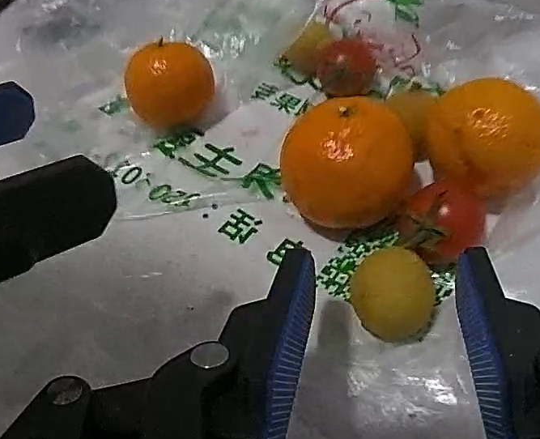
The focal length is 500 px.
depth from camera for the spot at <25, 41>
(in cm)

20.7 centimeters.

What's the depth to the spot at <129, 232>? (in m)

0.184 meters or so.

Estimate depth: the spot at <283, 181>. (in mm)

Close to 166 millimeters.

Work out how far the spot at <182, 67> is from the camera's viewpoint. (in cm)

It's roughly 19.8 centimeters from the lens.

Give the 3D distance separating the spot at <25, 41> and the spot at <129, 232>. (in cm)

Somewhere around 10.9 centimeters.

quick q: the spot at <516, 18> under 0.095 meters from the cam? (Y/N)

N.

